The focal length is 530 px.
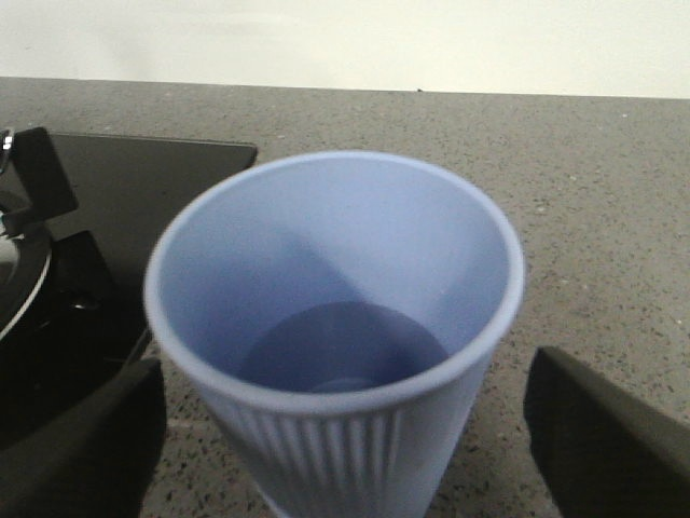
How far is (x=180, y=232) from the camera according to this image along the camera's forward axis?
0.13m

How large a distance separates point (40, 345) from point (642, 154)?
361 mm

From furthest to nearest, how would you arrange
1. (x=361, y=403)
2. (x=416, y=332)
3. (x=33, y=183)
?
1. (x=33, y=183)
2. (x=416, y=332)
3. (x=361, y=403)

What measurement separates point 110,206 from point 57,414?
0.14 metres

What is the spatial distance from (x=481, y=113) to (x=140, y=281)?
26.5cm

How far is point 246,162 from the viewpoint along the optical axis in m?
0.35

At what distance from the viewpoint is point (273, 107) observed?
41.2 centimetres

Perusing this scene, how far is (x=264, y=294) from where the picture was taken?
16.1 cm

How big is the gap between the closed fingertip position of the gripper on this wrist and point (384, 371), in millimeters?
68

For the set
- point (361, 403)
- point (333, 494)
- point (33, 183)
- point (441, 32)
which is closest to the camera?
point (361, 403)

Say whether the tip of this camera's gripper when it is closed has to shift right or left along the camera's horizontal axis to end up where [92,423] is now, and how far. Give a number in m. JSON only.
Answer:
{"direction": "left", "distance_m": 0.042}

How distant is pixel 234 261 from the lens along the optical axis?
14.7cm

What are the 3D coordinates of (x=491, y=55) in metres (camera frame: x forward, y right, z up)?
(0.397, 0.106, 0.143)

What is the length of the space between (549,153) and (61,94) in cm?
38.6

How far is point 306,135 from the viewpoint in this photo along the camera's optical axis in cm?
37.8

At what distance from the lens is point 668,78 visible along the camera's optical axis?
389 millimetres

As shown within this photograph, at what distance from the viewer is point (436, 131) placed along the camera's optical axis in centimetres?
37.7

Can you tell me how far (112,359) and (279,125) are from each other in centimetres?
21.7

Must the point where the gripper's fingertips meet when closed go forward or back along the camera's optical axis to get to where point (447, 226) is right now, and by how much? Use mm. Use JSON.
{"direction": "forward", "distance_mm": 28}

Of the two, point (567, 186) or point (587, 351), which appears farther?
point (567, 186)

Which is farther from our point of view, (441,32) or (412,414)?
(441,32)

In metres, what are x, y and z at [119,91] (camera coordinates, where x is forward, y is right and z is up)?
(0.442, -0.191, 0.130)

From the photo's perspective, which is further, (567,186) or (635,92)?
(635,92)

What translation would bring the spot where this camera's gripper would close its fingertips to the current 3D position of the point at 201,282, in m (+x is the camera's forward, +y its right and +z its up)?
(0.018, -0.039, 0.023)

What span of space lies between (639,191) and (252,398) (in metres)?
0.30

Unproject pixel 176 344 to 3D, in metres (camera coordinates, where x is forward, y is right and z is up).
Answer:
(0.103, -0.033, -0.019)

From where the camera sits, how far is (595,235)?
0.29m
